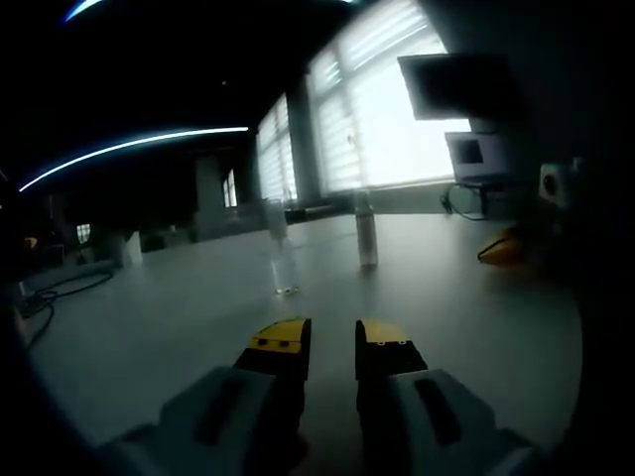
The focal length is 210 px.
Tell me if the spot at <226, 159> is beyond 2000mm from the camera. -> Yes
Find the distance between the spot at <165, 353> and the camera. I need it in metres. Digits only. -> 0.132
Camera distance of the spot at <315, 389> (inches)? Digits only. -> 4.2
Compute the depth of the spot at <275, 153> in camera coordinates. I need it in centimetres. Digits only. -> 298.3
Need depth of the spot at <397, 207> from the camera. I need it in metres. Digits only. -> 1.496
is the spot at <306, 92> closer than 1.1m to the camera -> No
